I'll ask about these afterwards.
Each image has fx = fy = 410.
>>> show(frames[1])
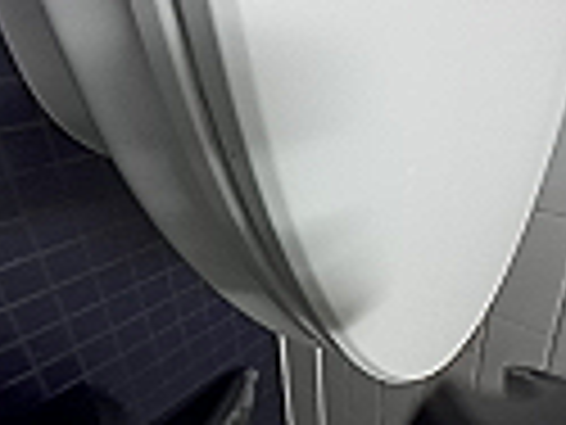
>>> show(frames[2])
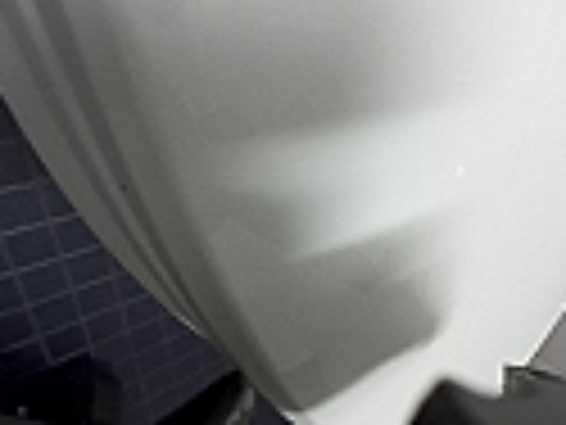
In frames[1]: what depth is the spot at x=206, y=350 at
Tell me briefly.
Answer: Looks like 77.3 centimetres.
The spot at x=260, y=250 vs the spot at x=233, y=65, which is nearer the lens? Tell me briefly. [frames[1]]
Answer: That would be the spot at x=233, y=65.
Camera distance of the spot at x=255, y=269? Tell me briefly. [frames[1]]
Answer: It's roughly 16.2 centimetres from the lens.
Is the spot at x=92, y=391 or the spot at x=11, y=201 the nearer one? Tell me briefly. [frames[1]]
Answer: The spot at x=11, y=201, by the look of it.
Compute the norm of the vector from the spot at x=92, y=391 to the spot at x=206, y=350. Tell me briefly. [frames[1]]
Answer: Close to 20.7 centimetres.
